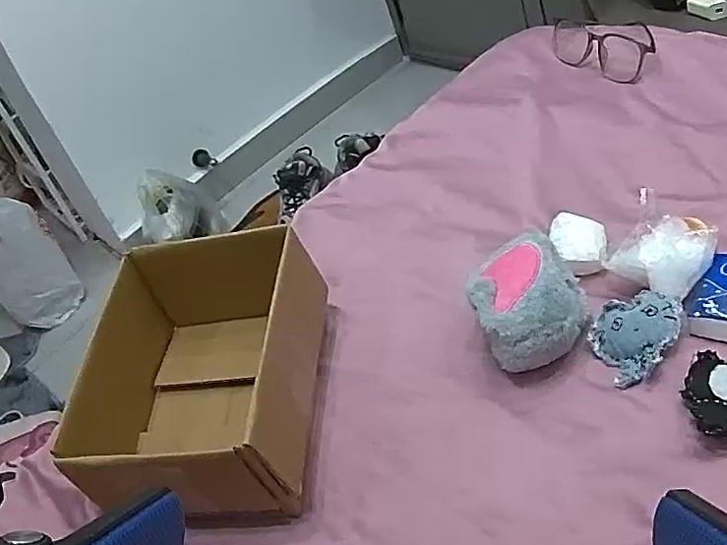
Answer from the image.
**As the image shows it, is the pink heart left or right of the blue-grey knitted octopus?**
left

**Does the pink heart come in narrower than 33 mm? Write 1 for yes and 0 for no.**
0

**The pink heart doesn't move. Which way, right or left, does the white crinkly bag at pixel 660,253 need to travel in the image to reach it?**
left

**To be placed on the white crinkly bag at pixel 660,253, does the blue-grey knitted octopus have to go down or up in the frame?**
up

